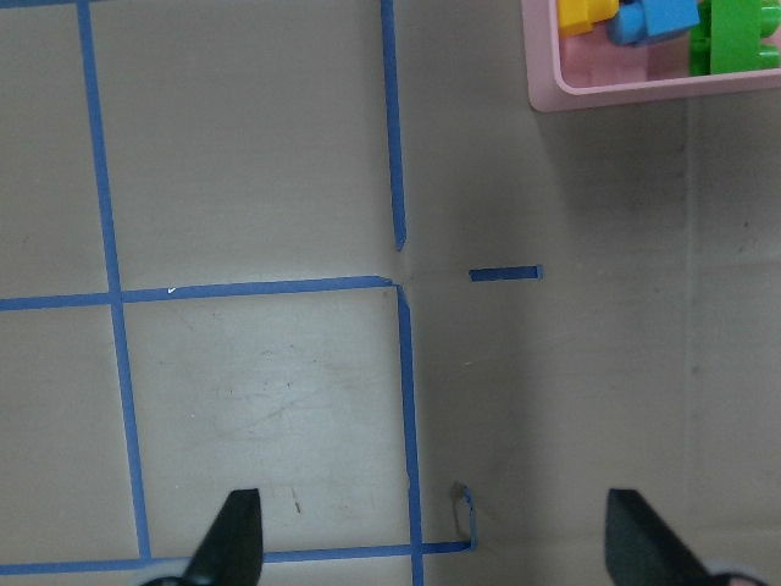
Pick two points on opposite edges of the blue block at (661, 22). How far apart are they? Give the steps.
Actual span ~ 6.3 cm
Endpoints: (608, 22), (698, 22)
Span in the image = 698 - 608 = 90 px
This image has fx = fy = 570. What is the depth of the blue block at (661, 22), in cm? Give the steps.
Depth = focal length * actual span / span in the image = 570 * 6.3 / 90 = 39.9 cm
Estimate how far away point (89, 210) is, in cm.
46.6
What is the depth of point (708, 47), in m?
0.434
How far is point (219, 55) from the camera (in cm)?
45.1
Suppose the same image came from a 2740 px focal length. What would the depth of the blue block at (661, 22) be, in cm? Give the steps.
Depth = focal length * actual span / span in the image = 2740 * 6.3 / 90 = 191.8 cm
